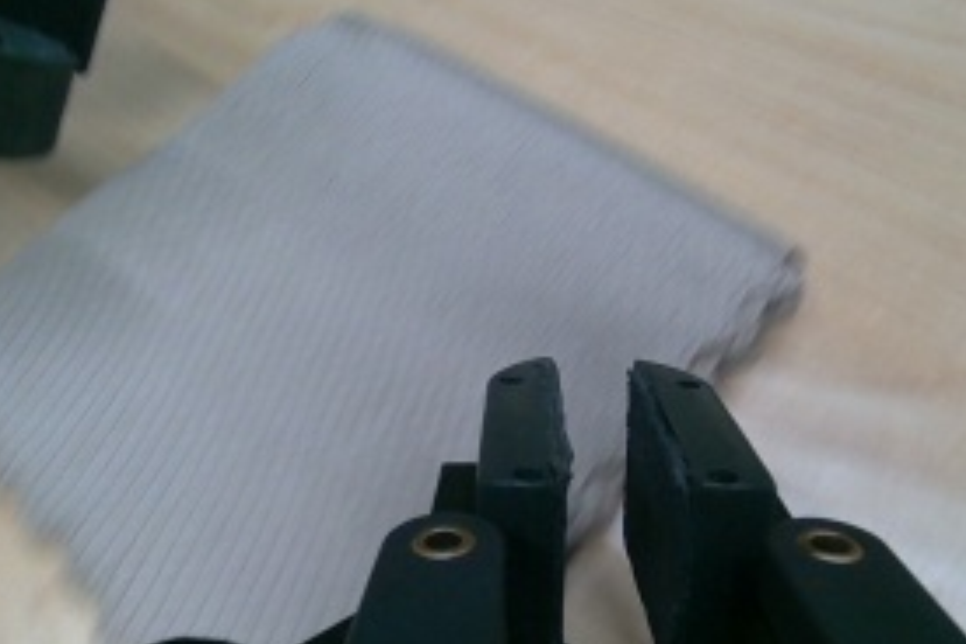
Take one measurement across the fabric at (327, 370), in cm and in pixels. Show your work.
Real size ≈ 13.3 cm
Edges: (73, 568), (610, 152)
Size in pixels = sqrt((610 - 73)^2 + (568 - 152)^2) = 679 px
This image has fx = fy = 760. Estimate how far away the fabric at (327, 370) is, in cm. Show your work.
Distance = focal length * real size / size in pixels = 760 * 13.3 / 679 = 14.9 cm
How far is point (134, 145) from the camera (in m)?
0.18
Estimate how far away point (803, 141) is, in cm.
16.6
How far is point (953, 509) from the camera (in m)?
0.12
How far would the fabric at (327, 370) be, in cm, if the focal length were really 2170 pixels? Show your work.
Distance = focal length * real size / size in pixels = 2170 * 13.3 / 679 = 42.5 cm
